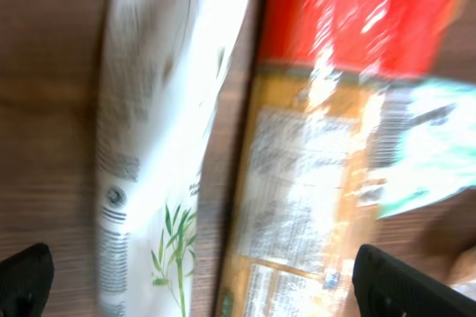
Give the straight-line distance between the long packet @ (342, 45) and the tool tip. Report lengths in centimeters. No need to be exact.
The distance separating the long packet @ (342, 45) from the fingertips is 10cm.
